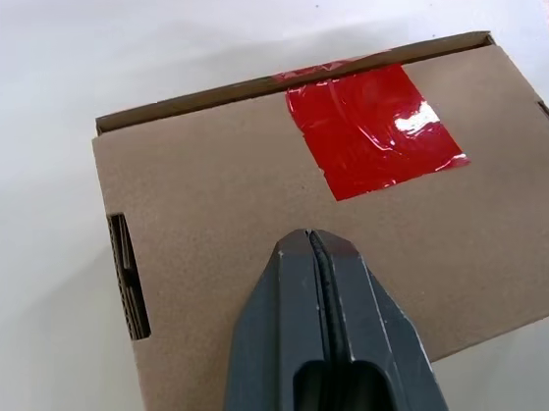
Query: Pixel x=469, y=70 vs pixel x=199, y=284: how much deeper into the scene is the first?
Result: 3.6 centimeters.
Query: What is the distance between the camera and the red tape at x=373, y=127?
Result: 12.0 centimeters.
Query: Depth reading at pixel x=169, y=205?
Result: 10.4 centimeters.
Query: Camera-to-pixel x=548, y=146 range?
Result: 11.8 centimeters.
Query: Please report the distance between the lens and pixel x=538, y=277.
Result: 9.9 centimeters.
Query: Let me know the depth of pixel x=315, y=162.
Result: 11.3 centimeters.
